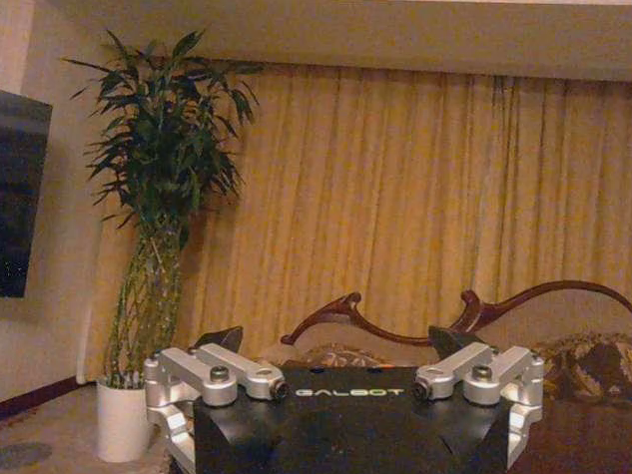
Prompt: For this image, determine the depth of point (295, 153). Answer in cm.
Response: 263.3 centimeters from the camera.

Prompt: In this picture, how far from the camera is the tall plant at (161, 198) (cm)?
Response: 195.8 centimeters, roughly.

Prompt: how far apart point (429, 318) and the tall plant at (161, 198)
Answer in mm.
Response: About 1699 millimeters.

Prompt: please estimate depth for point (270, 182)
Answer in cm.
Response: Point (270, 182) sits about 263.6 centimeters away.

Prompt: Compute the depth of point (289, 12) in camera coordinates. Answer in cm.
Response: Roughly 203.0 centimeters.

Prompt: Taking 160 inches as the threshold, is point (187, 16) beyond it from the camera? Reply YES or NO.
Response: NO.

